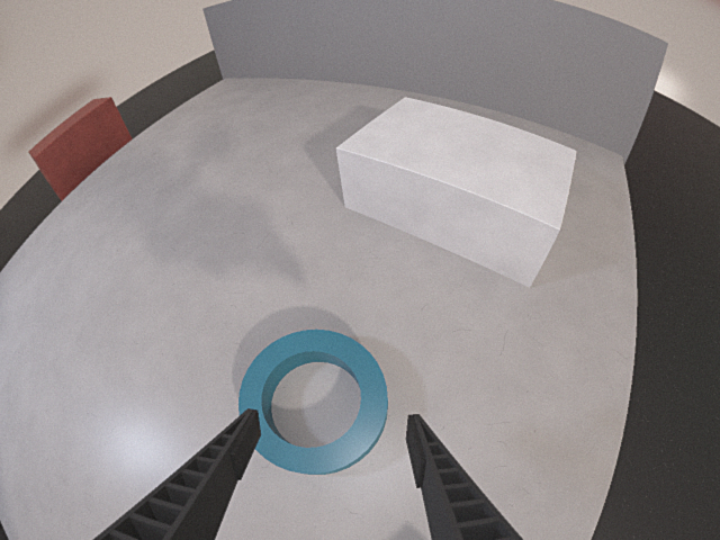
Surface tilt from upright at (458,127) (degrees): 90
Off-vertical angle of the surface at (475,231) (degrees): 0
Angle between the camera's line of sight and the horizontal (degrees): 53
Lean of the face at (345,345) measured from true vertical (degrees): 90
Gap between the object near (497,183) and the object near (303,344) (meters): 0.140
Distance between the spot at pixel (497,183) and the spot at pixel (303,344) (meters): 0.214
